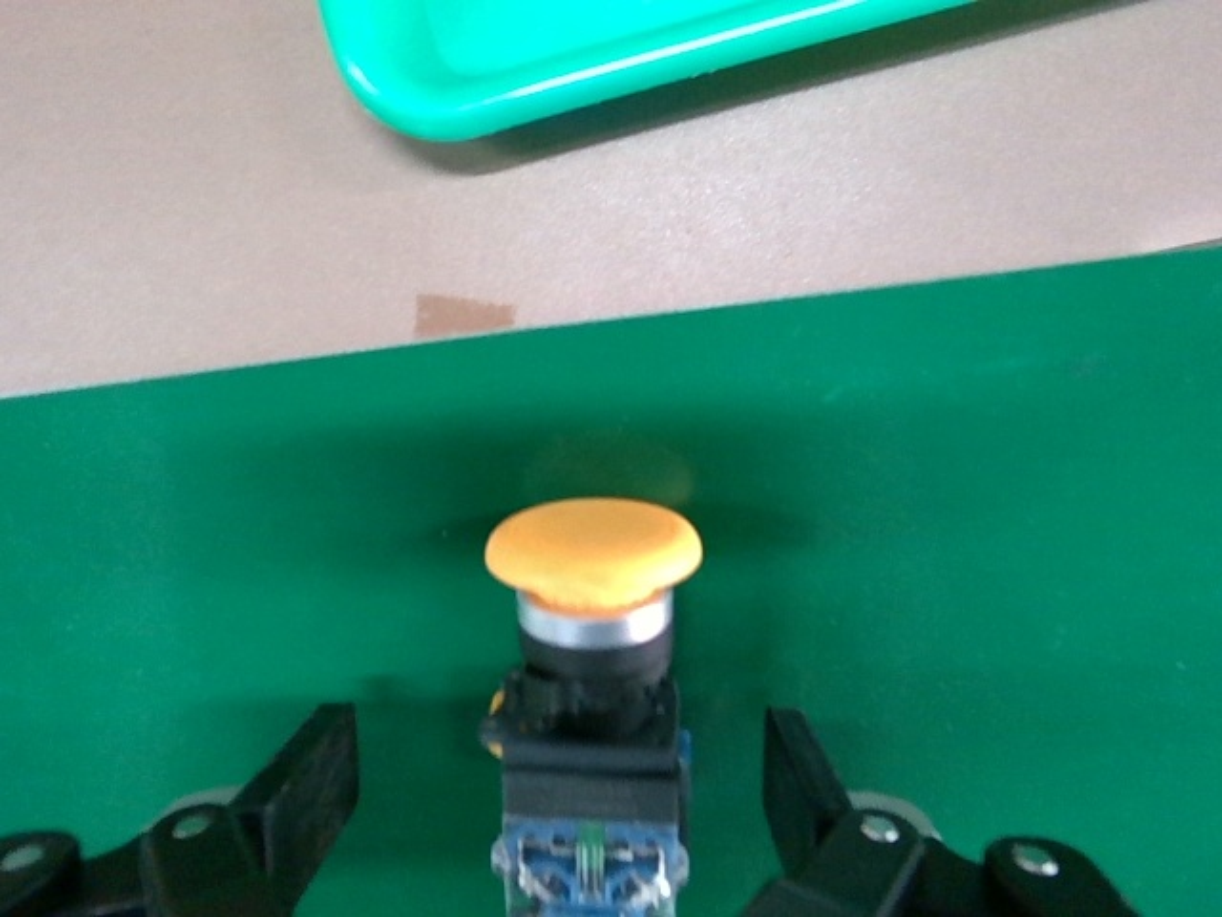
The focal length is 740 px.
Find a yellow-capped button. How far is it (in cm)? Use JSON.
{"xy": [592, 554], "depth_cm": 13.3}
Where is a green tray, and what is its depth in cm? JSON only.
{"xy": [443, 67], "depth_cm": 19.8}
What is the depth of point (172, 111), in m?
0.21
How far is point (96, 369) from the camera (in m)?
0.23
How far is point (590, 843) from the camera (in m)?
0.13
